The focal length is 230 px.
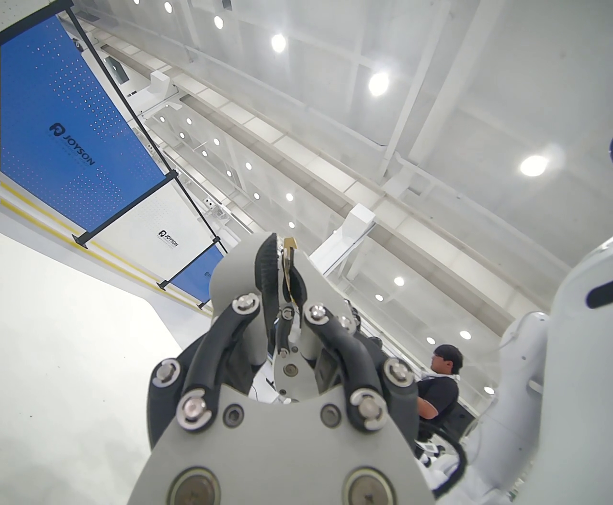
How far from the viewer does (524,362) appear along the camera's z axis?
0.390 meters

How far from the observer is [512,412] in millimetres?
364

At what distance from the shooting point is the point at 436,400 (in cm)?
127.7

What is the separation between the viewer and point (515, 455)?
0.331 m

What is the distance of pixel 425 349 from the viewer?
6439mm

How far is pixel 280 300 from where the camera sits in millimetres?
146

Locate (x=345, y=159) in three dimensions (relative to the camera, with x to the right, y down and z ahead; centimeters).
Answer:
(136.9, -238.4, 566.3)

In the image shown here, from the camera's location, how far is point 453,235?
4795mm

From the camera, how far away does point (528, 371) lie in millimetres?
378

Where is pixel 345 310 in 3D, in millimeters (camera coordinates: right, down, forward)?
(26, 26, 106)

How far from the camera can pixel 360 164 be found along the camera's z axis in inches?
212.31
